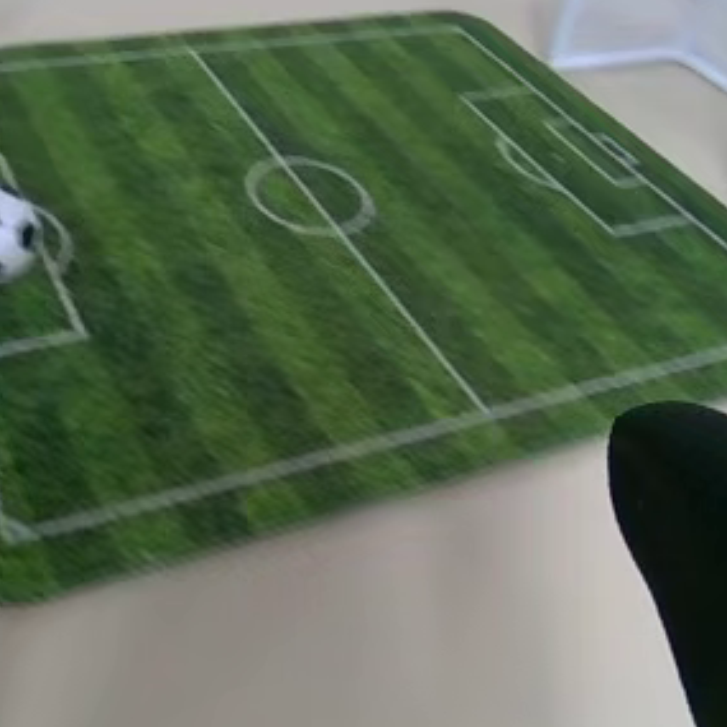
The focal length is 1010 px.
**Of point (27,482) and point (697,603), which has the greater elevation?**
point (697,603)

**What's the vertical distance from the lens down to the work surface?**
0.153 m

